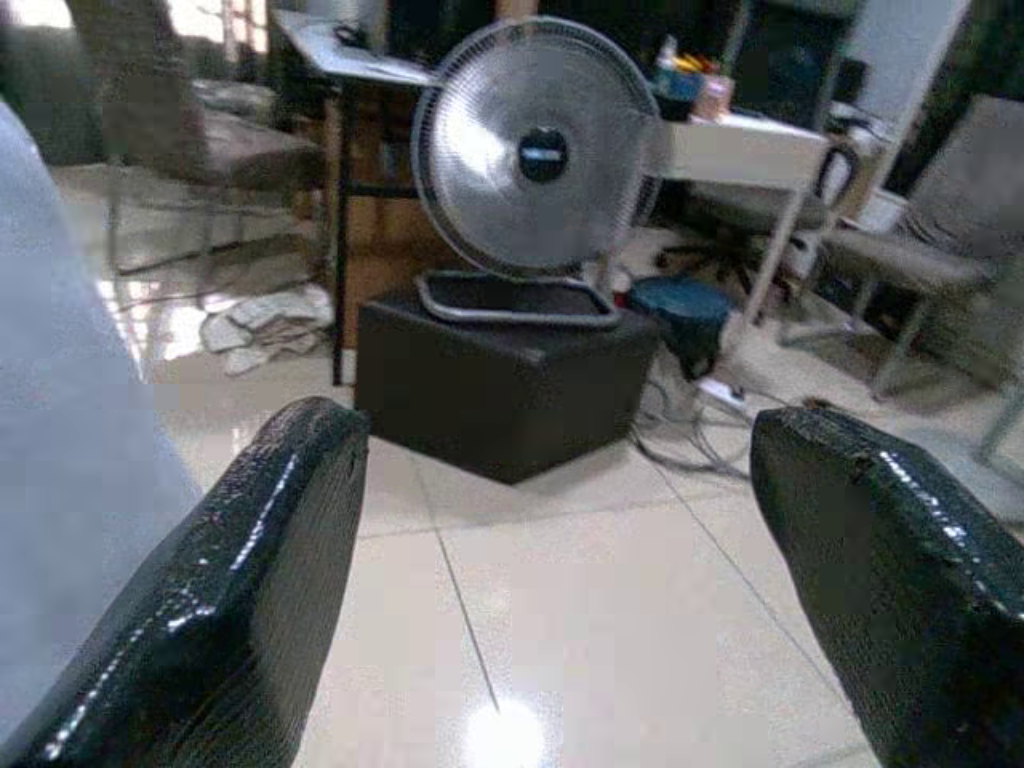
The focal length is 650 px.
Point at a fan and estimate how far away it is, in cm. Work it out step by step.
Position in the image: (535, 124)
Edges: (415, 172), (644, 172)
Size in pixels = 644 - 415 = 229 px
Real size ≈ 39.9 cm
Distance = focal length · real size / size in pixels = 650 · 39.9 / 229 = 113.3 cm
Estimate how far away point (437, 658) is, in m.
0.93
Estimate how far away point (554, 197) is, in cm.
113.8
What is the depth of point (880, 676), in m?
0.07
